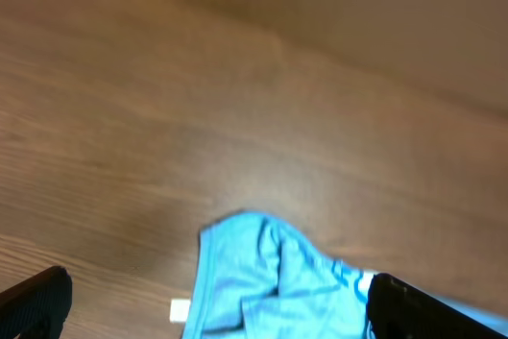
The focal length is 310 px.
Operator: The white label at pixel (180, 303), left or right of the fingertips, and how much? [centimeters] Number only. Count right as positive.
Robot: -5.1
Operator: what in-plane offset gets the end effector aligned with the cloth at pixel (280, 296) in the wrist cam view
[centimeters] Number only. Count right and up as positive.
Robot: (+7.7, -24.5)
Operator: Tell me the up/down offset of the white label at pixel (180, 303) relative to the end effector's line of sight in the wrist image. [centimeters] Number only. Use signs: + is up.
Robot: -24.6
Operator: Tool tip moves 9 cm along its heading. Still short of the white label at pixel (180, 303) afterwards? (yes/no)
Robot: Yes
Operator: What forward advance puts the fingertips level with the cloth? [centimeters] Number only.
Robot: 21.9
